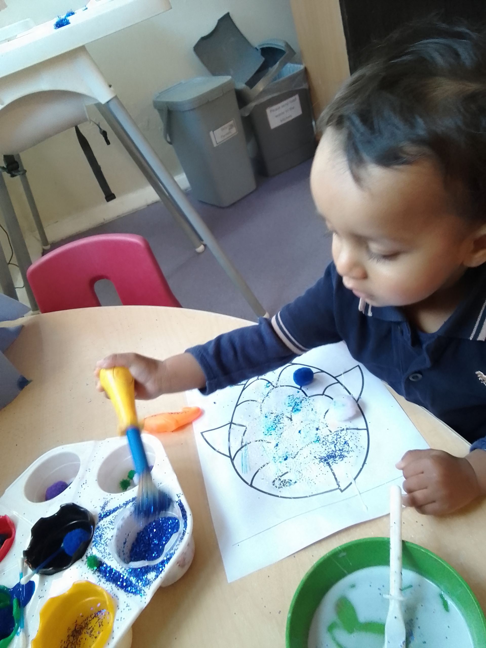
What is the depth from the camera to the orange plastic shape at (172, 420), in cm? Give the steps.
Opposite edges: (142, 428), (202, 413)
Real size parallel to the image plane: about 6.8 cm
Size in pixels = sqrt((202 - 142)^2 + (428 - 413)^2) = 62 px
Focal length: about 500 px
Distance from the camera = focal length * real size / size in pixels = 500 * 6.8 / 62 = 54.8 cm
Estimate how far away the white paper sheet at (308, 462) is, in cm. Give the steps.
Opposite edges: (211, 515), (427, 443)
Real size parallel to the image plane: about 21.8 cm
Size in pixels = sqrt((427 - 211)^2 + (515 - 443)^2) = 228 px
Distance from the camera = focal length * real size / size in pixels = 500 * 21.8 / 228 = 47.8 cm
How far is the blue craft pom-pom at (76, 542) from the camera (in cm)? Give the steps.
Opposite edges: (86, 530), (65, 552)
Real size parallel to the image plane: about 2.6 cm
Size in pixels = sqrt((86 - 65)^2 + (552 - 530)^2) = 30 px
Distance from the camera = focal length * real size / size in pixels = 500 * 2.6 / 30 = 43.3 cm
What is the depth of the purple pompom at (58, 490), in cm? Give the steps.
Opposite edges: (45, 500), (68, 484)
Real size parallel to the image plane: about 2.8 cm
Size in pixels = sqrt((68 - 45)^2 + (500 - 484)^2) = 28 px
Distance from the camera = focal length * real size / size in pixels = 500 * 2.8 / 28 = 50.0 cm
